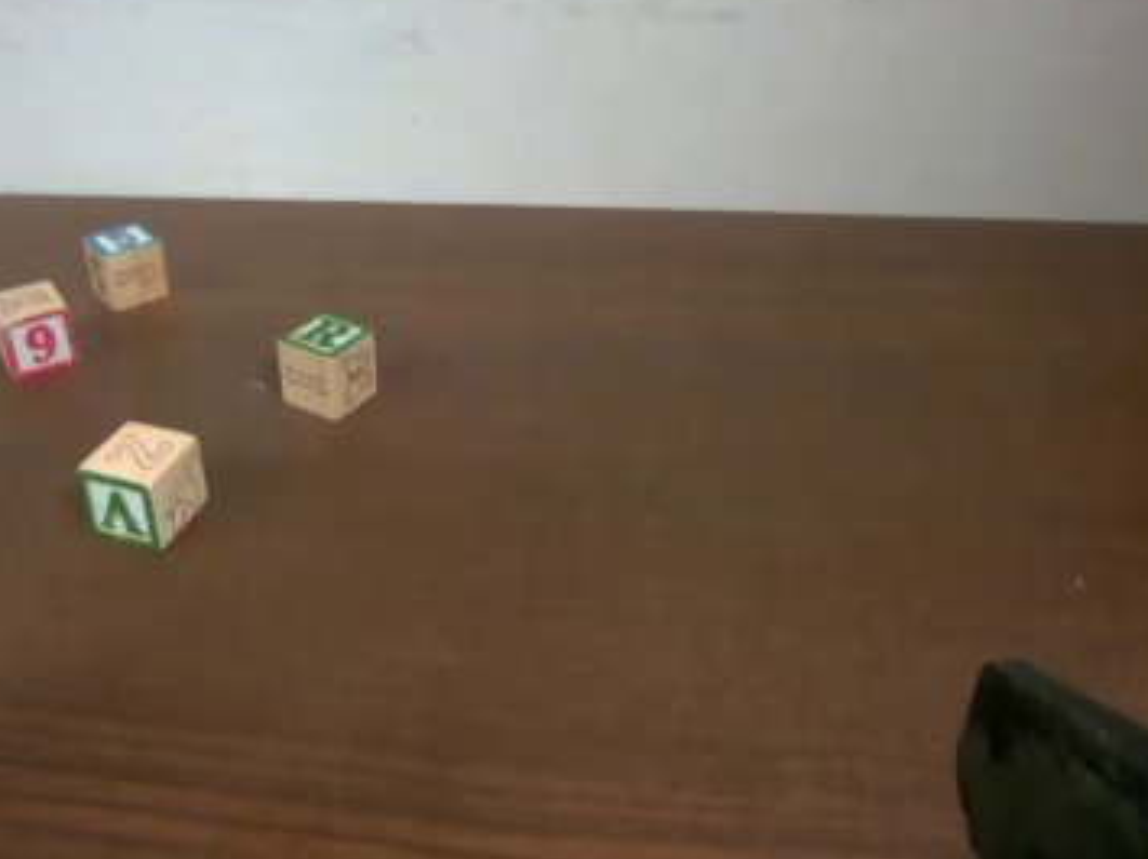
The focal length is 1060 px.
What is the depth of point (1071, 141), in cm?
57.9
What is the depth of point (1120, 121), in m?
0.570
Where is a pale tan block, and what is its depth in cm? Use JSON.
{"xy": [144, 471], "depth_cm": 35.7}
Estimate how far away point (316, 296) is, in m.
0.534
